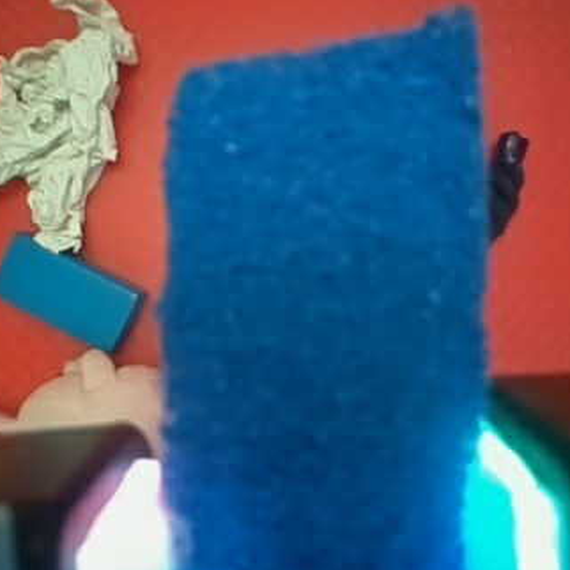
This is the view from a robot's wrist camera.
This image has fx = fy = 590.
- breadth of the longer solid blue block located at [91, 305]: 2.8cm
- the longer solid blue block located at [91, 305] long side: 6.1cm
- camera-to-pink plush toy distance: 22.1cm
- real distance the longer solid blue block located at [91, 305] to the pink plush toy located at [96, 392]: 3.7cm
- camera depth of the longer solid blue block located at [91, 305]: 23.8cm
